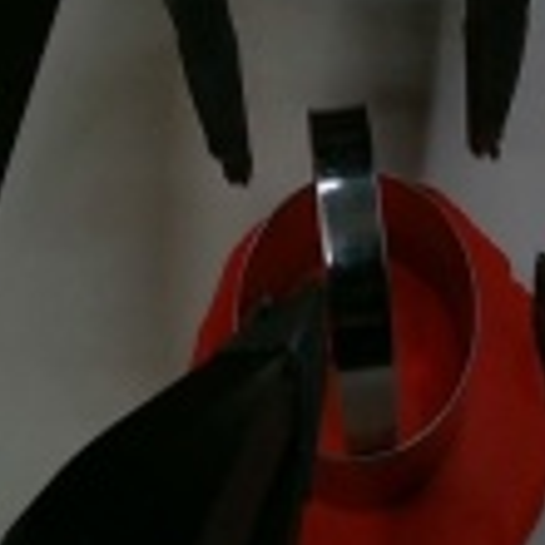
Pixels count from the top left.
In this image, the depth of the surface at (408, 7) is roughly 270 millimetres.
The image puts the surface at (180, 255) at a depth of 242 millimetres.
Relative to the camera, the surface at (52, 339) sits at a depth of 237 millimetres.
The direct distance between the surface at (52, 339) and the surface at (180, 255) works out to 40 millimetres.
The 3D distance between the surface at (428, 170) and the surface at (398, 91) comes to 27 millimetres.
Looking through the camera, the surface at (205, 205) is about 249 millimetres away.
The straight-line distance between the surface at (71, 225) and the surface at (205, 205) is 41 millimetres.
The distance between the lens and the surface at (398, 91) is 256 millimetres.
